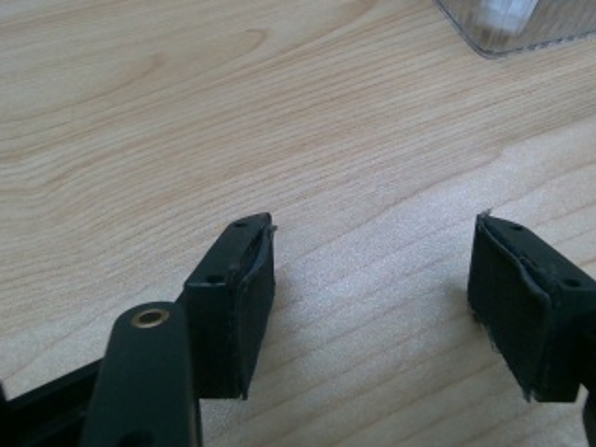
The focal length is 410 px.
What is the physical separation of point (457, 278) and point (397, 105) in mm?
67

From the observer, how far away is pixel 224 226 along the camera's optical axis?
4.78 inches

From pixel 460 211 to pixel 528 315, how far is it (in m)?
0.054

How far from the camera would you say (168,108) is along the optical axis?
14.8cm

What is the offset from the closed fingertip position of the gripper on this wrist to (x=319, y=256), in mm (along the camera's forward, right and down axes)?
(2, -13, 2)

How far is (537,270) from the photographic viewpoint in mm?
67

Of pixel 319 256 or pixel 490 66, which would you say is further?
pixel 490 66

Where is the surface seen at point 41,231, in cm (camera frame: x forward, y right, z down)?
(12.5, -7.5, 0.2)

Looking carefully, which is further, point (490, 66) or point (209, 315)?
point (490, 66)

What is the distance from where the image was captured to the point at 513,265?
7.3 centimetres

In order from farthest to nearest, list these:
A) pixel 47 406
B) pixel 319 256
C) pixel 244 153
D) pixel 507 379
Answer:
pixel 244 153, pixel 319 256, pixel 507 379, pixel 47 406

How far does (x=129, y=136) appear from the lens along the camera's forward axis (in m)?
0.142

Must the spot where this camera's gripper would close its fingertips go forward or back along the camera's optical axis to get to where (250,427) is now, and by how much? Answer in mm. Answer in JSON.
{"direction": "back", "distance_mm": 19}

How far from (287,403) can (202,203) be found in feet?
0.207

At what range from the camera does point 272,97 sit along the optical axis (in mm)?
148

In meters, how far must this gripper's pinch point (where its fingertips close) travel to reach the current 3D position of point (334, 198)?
0.021

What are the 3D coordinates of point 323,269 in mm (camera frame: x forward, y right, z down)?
(112, 7, 13)

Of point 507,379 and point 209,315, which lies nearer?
point 209,315

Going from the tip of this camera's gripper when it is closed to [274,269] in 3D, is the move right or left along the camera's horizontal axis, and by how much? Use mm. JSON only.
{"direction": "left", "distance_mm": 26}

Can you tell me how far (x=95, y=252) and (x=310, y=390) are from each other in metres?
0.072

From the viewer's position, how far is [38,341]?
0.355 feet

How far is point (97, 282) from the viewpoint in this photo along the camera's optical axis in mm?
115

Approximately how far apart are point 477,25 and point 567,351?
0.129 m

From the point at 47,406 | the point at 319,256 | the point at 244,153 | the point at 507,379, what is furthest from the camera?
the point at 244,153

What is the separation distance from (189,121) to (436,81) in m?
0.091

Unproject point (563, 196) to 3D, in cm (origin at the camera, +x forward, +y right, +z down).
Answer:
(11.8, 8.2, -0.8)

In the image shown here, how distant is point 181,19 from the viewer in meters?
0.175
